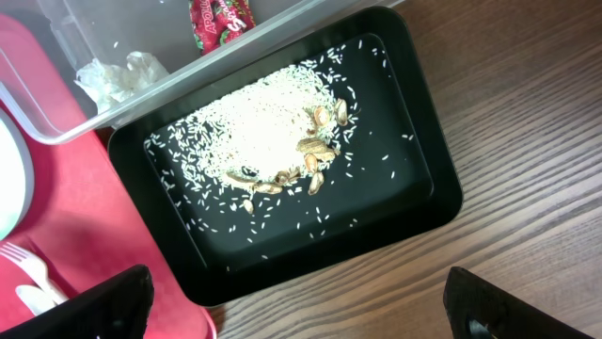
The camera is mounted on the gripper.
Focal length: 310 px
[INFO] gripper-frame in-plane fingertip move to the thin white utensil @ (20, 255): Left 31.0 centimetres, down 15.6 centimetres.
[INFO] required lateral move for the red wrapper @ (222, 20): Left.
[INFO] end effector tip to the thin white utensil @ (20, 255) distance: 39.6 centimetres.
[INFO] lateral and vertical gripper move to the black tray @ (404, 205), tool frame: Right 10.3 centimetres, down 8.5 centimetres.
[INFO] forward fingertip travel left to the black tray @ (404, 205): 18.4 centimetres.
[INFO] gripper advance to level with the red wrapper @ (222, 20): 21.7 centimetres.
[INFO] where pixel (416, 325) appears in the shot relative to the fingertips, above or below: Below.
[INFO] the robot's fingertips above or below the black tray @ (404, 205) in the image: Below.
